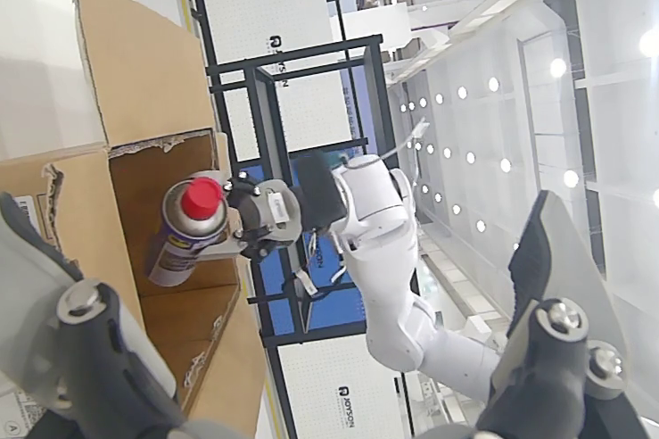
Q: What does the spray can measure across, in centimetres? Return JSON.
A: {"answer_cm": 5.4}
